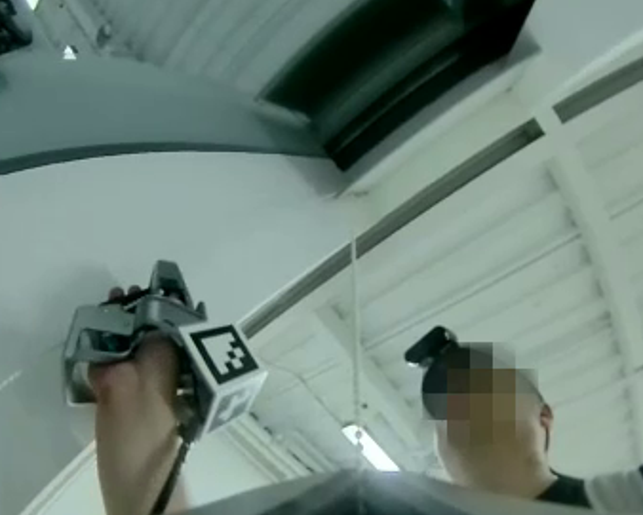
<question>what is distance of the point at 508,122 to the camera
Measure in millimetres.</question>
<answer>1026 millimetres</answer>
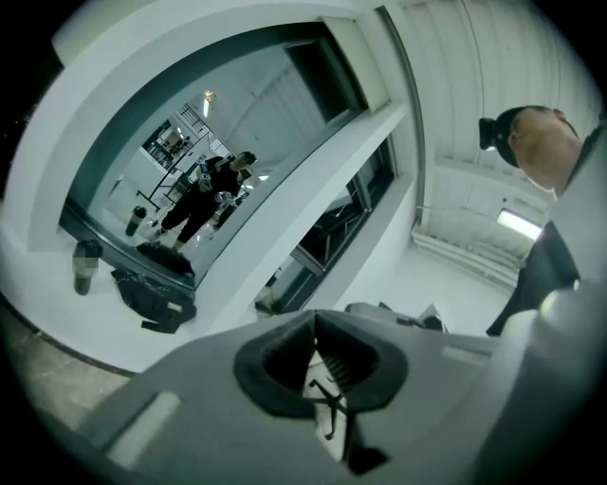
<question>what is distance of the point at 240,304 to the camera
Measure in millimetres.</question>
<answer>499 millimetres</answer>
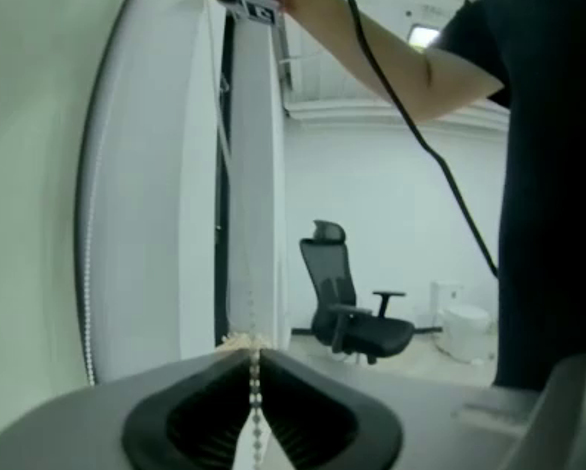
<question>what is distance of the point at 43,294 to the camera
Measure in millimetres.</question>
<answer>161 millimetres</answer>
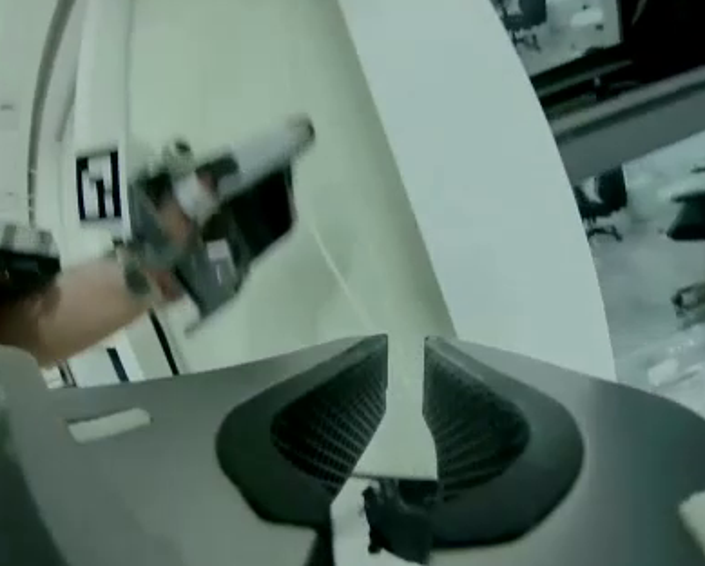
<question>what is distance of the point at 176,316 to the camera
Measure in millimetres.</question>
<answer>659 millimetres</answer>
